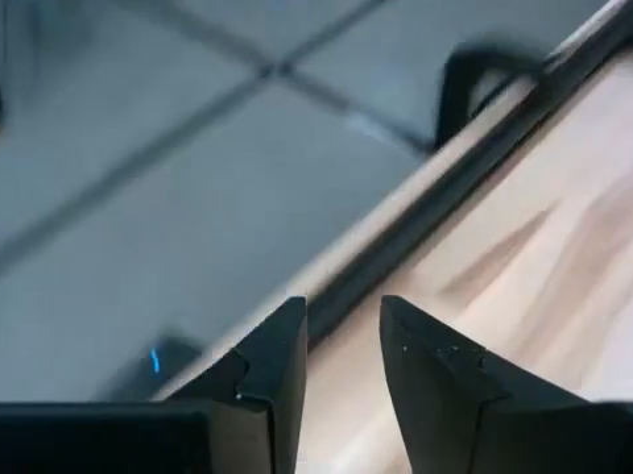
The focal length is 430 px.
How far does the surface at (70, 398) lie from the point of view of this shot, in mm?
1187 millimetres.
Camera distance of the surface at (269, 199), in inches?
59.1 inches.
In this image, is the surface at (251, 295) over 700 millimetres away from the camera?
Yes.
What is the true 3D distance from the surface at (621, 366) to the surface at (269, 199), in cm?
133.1 centimetres.
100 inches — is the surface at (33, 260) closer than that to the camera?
Yes.
